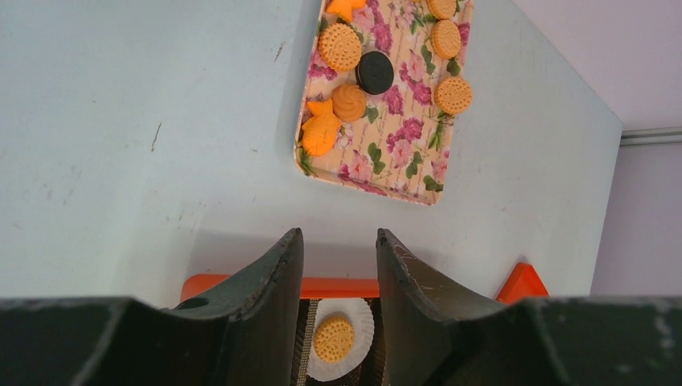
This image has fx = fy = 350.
Side offset from my fingertips to the floral tray at pixel (387, 157)?
a: 5.5 centimeters to the left b: 5.5 centimeters to the right
b
Side offset from my fingertips to the black cookie at pixel (372, 70)?
a: 3.5 centimeters to the left b: 3.5 centimeters to the right
b
Tell me the gap between the fingertips and the orange cookie at pixel (339, 46).
a: 26.7 centimeters b: 15.7 centimeters c: 77.9 centimeters d: 45.6 centimeters
a
